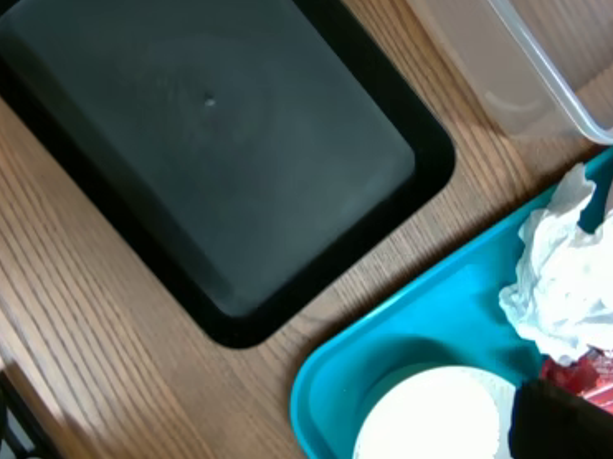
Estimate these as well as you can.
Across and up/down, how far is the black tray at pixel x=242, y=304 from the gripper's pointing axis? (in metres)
Move the gripper 0.012 metres to the left and 0.139 metres down.
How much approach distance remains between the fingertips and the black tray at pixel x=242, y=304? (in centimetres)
22.0 centimetres.
